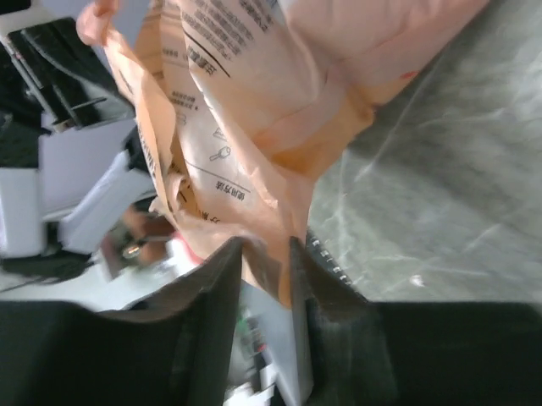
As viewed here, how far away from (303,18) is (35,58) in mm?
306

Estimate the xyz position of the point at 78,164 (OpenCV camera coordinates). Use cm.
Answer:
(-46.8, -8.6, 77.7)

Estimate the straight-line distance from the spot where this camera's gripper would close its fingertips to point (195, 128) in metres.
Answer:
0.064

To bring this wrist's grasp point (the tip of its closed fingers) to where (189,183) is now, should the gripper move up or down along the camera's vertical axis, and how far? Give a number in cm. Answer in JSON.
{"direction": "up", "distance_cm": 2.7}

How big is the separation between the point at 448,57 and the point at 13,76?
0.434 meters

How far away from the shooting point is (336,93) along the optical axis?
0.544 ft

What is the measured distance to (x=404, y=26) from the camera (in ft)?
0.451

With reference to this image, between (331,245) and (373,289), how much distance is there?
0.204 ft

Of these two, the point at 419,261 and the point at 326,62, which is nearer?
the point at 326,62

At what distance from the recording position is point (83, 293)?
288.2 centimetres

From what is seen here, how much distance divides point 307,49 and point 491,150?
0.307 ft

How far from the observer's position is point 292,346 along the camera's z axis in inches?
21.75

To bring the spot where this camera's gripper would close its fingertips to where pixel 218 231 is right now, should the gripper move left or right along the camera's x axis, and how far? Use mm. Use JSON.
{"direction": "left", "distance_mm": 23}

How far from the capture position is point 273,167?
152 millimetres

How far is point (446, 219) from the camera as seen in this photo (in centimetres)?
18.1

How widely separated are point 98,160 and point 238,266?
0.790 m

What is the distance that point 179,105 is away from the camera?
0.163 m

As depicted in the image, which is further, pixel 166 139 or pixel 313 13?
pixel 166 139

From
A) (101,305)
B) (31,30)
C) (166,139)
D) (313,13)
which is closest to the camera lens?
(313,13)

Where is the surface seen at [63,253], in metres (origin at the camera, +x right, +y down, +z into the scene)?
(-0.366, 0.089, 0.563)

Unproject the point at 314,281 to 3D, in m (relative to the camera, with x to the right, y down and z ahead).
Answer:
(0.010, 0.022, 0.091)

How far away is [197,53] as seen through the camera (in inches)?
5.44

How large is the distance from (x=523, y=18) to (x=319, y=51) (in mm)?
78

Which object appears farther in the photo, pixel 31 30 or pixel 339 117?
pixel 31 30

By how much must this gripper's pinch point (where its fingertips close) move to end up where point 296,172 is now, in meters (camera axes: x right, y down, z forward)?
(0.015, -0.033, 0.022)

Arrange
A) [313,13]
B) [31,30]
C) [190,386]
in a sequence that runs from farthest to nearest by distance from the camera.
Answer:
1. [31,30]
2. [313,13]
3. [190,386]

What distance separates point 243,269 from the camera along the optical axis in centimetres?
15.2
